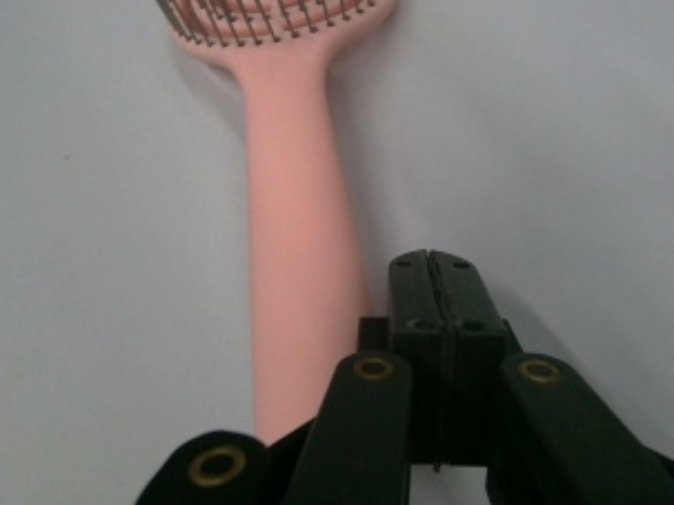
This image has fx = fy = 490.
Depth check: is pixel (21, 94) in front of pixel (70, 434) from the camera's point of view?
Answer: no
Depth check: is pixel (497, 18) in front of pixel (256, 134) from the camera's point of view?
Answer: no
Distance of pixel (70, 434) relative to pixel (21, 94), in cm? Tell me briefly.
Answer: Around 10.6 centimeters, point to point.
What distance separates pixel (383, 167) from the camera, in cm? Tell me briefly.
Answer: Roughly 13.2 centimeters from the viewpoint.
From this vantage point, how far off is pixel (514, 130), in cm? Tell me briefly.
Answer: Maybe 12.9 centimeters.
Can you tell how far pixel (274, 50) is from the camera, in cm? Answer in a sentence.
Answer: I'd estimate 11.9 centimeters.
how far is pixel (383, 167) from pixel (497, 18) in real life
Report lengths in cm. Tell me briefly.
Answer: Close to 5.9 centimeters.
